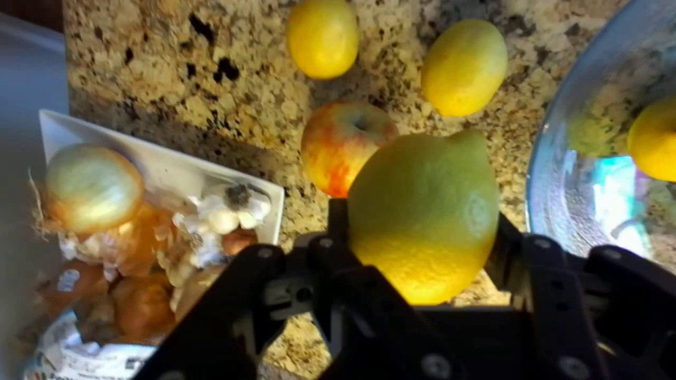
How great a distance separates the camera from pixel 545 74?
304mm

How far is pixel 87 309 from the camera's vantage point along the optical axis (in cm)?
41.8

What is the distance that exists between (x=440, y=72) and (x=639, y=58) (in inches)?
5.79

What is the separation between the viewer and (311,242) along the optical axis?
0.410ft

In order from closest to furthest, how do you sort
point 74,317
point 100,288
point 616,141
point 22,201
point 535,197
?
point 535,197
point 616,141
point 74,317
point 100,288
point 22,201

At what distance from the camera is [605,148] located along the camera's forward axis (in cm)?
31.2

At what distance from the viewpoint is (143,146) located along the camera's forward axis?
0.394 meters

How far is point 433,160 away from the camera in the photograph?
0.444 ft

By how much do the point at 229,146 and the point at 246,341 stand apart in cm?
33.1

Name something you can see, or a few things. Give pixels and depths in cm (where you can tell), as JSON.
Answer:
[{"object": "lemon", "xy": [422, 221], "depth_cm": 12.8}, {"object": "glass bowl", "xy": [539, 179]}]

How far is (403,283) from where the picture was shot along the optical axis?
0.430 feet

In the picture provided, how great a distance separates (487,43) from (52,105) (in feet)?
3.736

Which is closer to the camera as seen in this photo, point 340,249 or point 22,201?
point 340,249

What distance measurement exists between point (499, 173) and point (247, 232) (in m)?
0.251

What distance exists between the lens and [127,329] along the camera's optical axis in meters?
0.421

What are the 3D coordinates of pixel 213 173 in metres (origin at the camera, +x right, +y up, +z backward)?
(-0.128, 0.018, -0.391)

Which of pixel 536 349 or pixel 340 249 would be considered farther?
pixel 340 249

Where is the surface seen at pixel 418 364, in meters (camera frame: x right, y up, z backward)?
(0.014, -0.031, -0.069)
